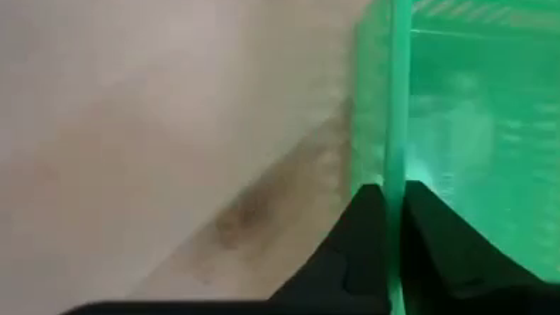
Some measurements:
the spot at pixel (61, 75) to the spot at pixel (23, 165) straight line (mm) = 23
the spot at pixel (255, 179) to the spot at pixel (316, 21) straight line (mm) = 55
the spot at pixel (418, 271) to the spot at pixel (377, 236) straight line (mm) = 10
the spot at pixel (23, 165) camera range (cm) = 12
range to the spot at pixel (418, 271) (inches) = 3
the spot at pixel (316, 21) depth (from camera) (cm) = 15
